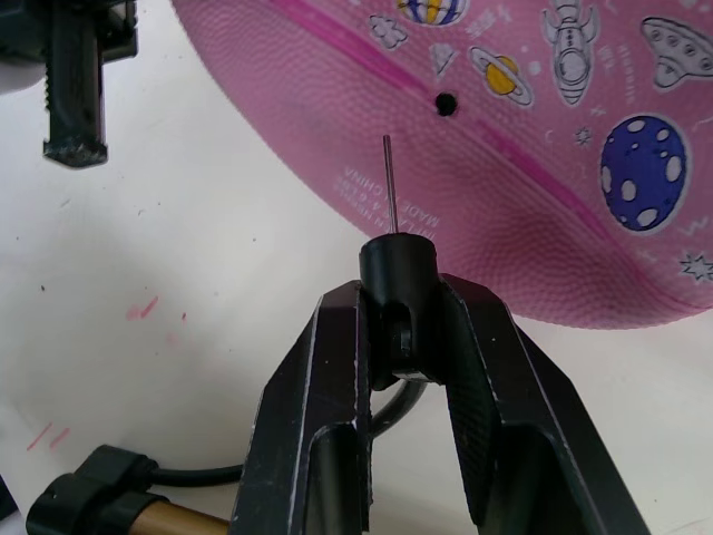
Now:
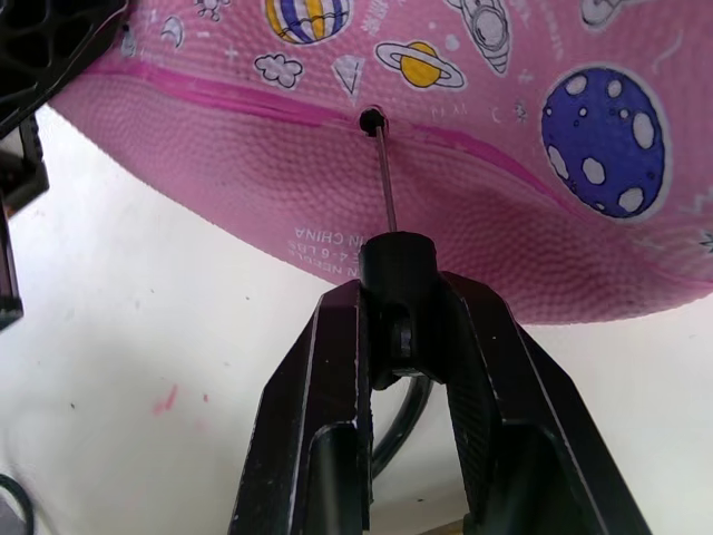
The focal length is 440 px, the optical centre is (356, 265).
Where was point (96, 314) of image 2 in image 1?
[94, 209]
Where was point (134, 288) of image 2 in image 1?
[142, 196]
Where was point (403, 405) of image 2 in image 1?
hidden
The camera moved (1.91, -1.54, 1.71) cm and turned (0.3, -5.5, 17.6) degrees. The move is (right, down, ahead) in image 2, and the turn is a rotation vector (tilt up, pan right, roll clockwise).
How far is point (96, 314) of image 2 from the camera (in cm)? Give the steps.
Same point in image 1: (94, 209)
Lens distortion: small
With the camera's turn undone = (94, 209) rotated by (-0.3, 5.5, -17.6) degrees = (144, 286)
Shift in x = 144 - 96 = 48 px
Pixels from centre = 144 - 356 = -212 px
Depth = (focal length * move right - pixels from centre * move ahead) / shift = (440 * 1.91 - (-212) * 1.71) / 48 = (840.4 - (-362.52)) / 48 = 1202.92 / 48 = 25.1 cm
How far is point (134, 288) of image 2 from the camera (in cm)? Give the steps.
Same point in image 1: (142, 196)
Lens distortion: small
With the camera's turn undone = (142, 196) rotated by (-0.3, 5.5, -17.6) degrees = (182, 260)
Shift in x = 182 - 134 = 48 px
Pixels from centre = 182 - 356 = -174 px
Depth = (focal length * move right - pixels from centre * move ahead) / shift = (440 * 1.91 - (-174) * 1.71) / 48 = (840.4 - (-297.54)) / 48 = 1137.94 / 48 = 23.7 cm
